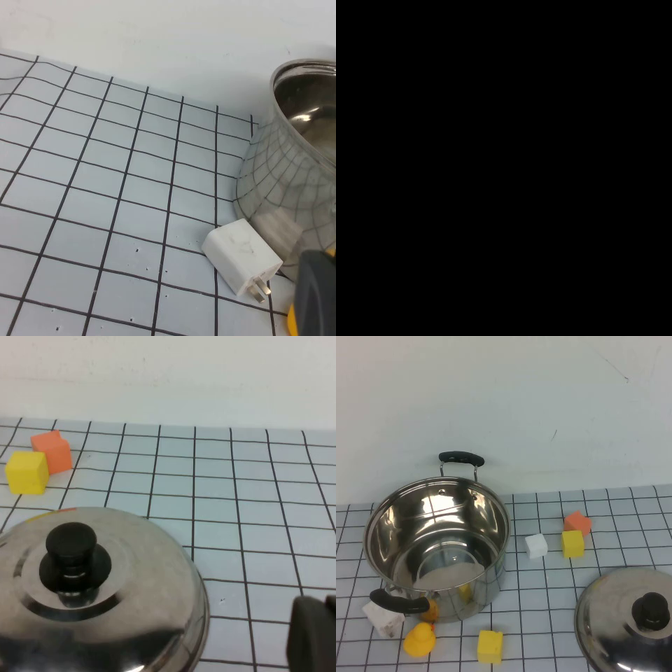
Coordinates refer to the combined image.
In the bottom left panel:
### What's the distance to the spot at pixel column 151, row 460 from the camera position? [mm]
540 mm

### What's the distance to the lid near column 78, row 595 from the camera position? [mm]
310 mm

### What's the distance to the spot at pixel column 331, row 553 from the camera position? [mm]
436 mm

### What's the distance to the spot at pixel column 327, row 374 from the camera position? [mm]
559 mm

### What's the distance to the spot at pixel column 323, row 503 from the camera position? [mm]
496 mm

### What's the distance to the spot at pixel column 250, row 490 from the camera position? [mm]
506 mm

### From where this photo was taken, how far away is the spot at pixel column 99, row 424? [mm]
600 mm

